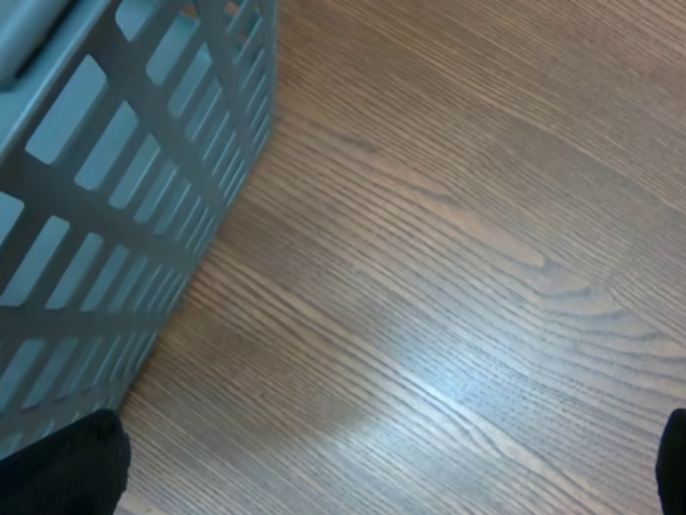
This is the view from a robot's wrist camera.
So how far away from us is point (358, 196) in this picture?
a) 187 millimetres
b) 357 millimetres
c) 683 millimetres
b
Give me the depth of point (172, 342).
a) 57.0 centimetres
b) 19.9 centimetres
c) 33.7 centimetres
c
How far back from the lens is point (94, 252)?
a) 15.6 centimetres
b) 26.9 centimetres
a
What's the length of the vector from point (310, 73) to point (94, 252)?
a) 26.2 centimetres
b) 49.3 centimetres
a
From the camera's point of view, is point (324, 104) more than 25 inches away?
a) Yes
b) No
b
